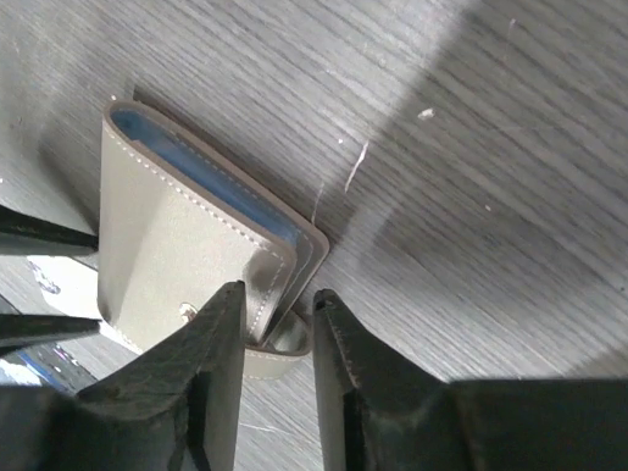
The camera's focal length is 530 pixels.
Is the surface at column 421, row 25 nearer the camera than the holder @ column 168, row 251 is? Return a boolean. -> True
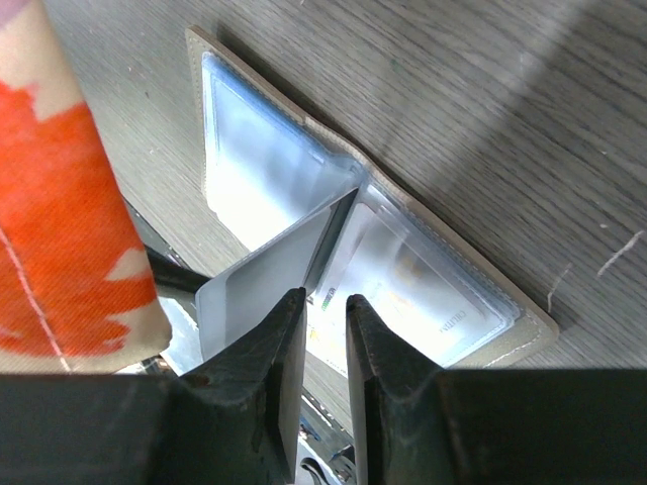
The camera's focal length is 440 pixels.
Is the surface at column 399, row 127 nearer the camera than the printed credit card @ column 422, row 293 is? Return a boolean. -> True
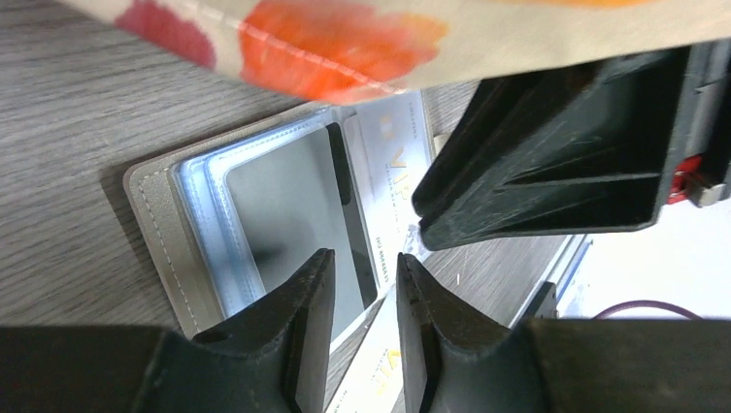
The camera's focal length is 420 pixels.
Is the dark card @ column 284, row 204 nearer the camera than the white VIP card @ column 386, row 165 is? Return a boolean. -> True
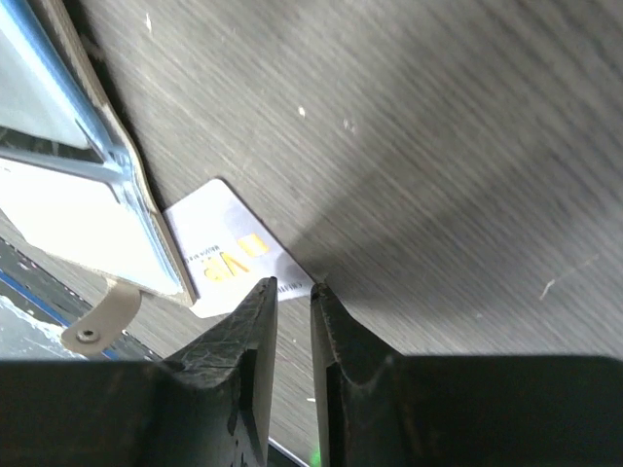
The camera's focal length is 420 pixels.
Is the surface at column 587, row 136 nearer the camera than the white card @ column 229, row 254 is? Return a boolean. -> True
